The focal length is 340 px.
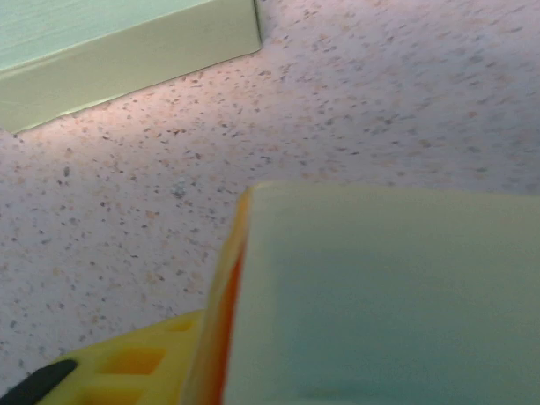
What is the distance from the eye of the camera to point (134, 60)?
6.62 inches

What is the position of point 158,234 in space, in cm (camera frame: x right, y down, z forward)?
(-5.4, 1.6, 16.6)

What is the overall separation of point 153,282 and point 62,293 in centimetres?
4.6

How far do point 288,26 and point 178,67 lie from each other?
66 mm

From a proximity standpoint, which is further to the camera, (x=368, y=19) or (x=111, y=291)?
(x=368, y=19)

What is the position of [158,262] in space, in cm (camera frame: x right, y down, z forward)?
(-5.3, 2.9, 16.2)

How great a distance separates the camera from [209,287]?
15.5cm

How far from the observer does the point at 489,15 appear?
0.596 ft

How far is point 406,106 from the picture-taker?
172 millimetres

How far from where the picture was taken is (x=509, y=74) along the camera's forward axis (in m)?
0.171

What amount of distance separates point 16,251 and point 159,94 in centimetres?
10.9

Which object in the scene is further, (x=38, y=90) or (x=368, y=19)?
(x=368, y=19)

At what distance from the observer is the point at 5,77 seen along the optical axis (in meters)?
0.155

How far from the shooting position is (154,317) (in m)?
0.155

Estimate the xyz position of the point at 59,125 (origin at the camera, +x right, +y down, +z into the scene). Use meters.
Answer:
(-0.117, -0.043, 0.190)

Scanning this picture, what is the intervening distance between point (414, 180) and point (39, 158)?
0.642ft

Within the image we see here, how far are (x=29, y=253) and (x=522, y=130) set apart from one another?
249 millimetres

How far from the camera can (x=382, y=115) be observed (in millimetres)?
172

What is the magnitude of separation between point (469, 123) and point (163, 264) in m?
0.163

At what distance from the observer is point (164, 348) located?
0.070 m

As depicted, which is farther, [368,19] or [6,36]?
[368,19]
